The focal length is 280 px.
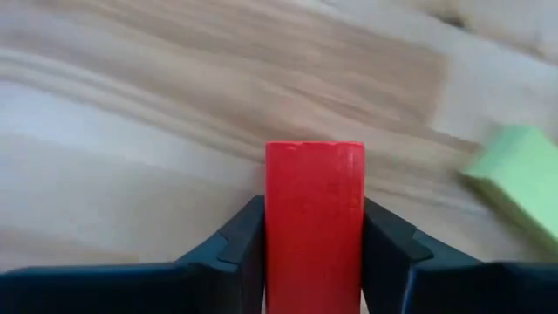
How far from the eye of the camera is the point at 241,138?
118 millimetres

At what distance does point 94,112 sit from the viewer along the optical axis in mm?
111

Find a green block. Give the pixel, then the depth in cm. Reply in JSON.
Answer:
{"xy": [517, 170], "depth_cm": 11.6}

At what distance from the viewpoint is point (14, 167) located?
4.30 inches

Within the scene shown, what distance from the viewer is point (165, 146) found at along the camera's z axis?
4.53 inches

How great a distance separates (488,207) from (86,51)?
186 mm

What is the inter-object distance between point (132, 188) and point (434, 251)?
0.356 ft

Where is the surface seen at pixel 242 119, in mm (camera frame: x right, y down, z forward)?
(-17, -16, 118)

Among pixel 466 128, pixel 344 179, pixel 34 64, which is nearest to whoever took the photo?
pixel 344 179

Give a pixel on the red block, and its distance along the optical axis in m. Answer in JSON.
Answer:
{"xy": [315, 214], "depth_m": 0.083}

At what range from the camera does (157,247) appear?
117 millimetres

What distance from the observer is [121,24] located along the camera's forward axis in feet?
0.362

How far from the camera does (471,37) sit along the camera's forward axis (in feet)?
0.413

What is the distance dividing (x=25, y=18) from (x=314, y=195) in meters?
0.126

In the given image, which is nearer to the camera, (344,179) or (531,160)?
(344,179)

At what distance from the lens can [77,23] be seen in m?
0.109

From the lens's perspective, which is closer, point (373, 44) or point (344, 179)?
point (344, 179)

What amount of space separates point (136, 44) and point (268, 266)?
0.098m

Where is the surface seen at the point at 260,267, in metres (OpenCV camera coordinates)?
(-0.007, 0.031, 0.081)
